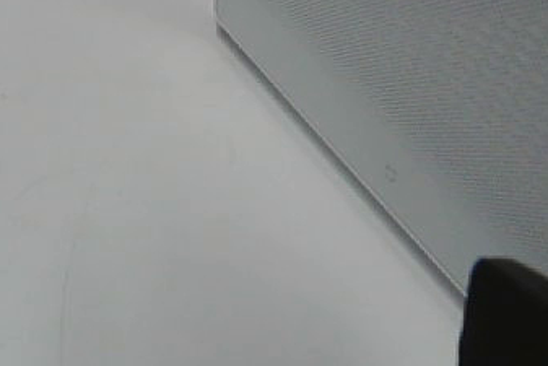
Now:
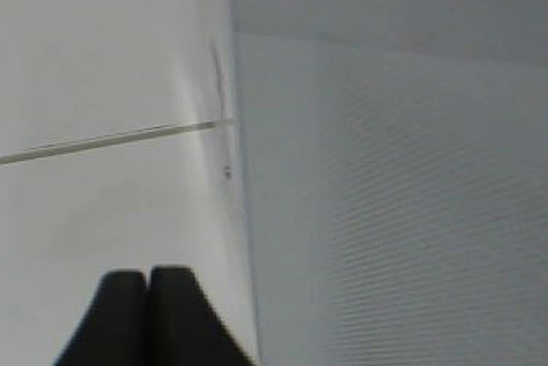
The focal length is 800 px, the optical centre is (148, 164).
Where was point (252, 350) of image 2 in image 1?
[212, 9]
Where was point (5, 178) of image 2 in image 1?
out of view
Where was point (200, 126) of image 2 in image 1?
out of view
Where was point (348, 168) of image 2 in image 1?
out of view
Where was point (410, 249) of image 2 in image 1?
out of view
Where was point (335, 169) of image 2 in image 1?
out of view
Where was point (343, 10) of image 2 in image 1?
out of view
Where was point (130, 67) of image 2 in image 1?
out of view
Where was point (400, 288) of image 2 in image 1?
out of view
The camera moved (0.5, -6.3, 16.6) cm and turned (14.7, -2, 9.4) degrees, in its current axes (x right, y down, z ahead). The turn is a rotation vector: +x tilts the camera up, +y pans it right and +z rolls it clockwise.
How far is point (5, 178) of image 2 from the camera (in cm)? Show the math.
Same point in image 1: out of view, so can't triangulate
Depth ≈ 59.4 cm
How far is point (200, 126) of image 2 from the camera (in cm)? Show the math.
Same point in image 1: out of view, so can't triangulate
Depth ≈ 61.3 cm
